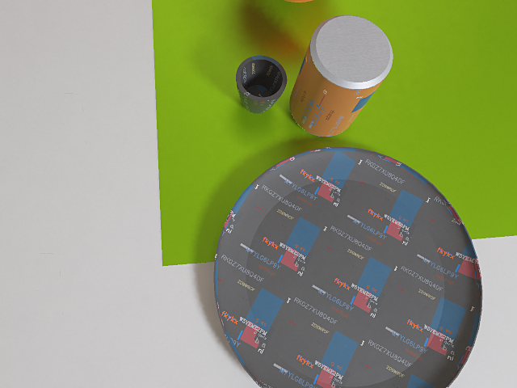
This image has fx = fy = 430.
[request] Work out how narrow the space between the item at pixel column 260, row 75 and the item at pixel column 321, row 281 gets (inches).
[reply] 2.2 inches
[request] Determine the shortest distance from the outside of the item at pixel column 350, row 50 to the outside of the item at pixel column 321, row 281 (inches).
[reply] 0.7 inches
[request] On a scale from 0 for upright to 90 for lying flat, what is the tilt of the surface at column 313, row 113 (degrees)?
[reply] 0°
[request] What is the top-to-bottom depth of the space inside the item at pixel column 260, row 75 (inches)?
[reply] 1.5 inches
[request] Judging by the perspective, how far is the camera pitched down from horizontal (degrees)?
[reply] 73°
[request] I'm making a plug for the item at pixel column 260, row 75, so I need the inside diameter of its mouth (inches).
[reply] 1.7 inches
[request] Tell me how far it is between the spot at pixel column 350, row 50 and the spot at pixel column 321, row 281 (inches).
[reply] 8.5 inches
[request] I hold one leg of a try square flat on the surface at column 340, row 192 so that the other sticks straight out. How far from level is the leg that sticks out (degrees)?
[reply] 90°
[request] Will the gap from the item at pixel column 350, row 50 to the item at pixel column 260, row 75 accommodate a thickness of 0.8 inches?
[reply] no
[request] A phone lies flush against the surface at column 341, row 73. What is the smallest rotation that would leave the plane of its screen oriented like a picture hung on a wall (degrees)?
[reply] 90°
